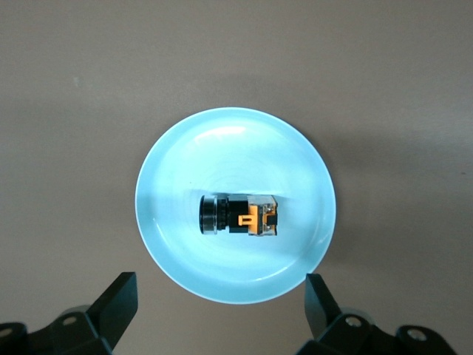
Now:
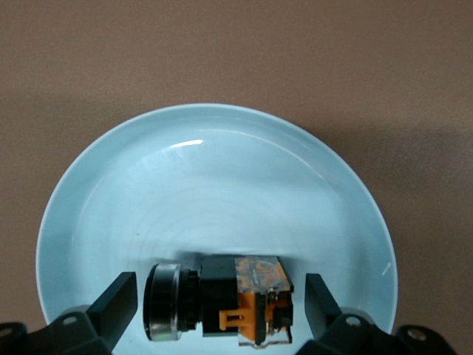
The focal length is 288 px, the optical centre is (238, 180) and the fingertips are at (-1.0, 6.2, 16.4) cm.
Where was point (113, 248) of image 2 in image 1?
[175, 190]
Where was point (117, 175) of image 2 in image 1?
[180, 147]
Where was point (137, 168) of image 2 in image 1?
[191, 143]
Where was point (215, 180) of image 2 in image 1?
[237, 150]
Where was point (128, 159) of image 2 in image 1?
[187, 138]
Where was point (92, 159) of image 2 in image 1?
[167, 138]
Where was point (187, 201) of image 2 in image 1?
[220, 162]
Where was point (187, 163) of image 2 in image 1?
[221, 140]
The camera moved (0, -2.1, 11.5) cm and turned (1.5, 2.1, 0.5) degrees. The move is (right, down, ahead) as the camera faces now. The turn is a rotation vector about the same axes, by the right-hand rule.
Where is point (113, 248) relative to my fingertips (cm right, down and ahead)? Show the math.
Same point in image 1: (175, 190)
Lens distortion: small
Corrected for the turn = (175, 190) rotated by (-1.5, -2.1, -0.5) degrees = (164, 198)
Disparity in x = 164 - 113 = 51 px
Pixels from centre = 164 - 238 = -74 px
Depth = (focal length × move right - pixels from centre × move ahead) / disparity = (288 × 0 - (-74) × 11.5) / 51 = (0 - (-851)) / 51 = 851 / 51 = 16.7 cm
Right of the camera = (x - centre x) × depth / focal length = (113 - 238) × 16.7 / 288 = -7.2 cm
Down from the camera = (y - centre y) × depth / focal length = (248 - 180) × 16.7 / 288 = 3.9 cm
From the fingertips = (right, down, depth) - fingertips = (-7.2, 3.9, 16.7) - (-1.0, 6.2, 16.4) = (-6.2, -2.3, 0.3) cm
Between the fingers? no
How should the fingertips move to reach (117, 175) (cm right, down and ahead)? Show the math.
Same point in image 1: (180, 147)
Lens distortion: small
Corrected for the turn = (180, 147) rotated by (-1.5, -2.1, -0.5) degrees = (169, 155)
Disparity in x = 169 - 117 = 52 px
Pixels from centre = 169 - 238 = -69 px
Depth = (focal length × move right - pixels from centre × move ahead) / disparity = (288 × 0 - (-69) × 11.5) / 52 = (0 - (-793.5)) / 52 = 793.5 / 52 = 15.3 cm
Right of the camera = (x - centre x) × depth / focal length = (117 - 238) × 15.3 / 288 = -6.4 cm
Down from the camera = (y - centre y) × depth / focal length = (175 - 180) × 15.3 / 288 = -0.3 cm
From the fingertips = (right, down, depth) - fingertips = (-6.4, -0.3, 15.3) - (-1.0, 6.2, 16.4) = (-5.4, -6.5, -1.1) cm
Between the fingers? no
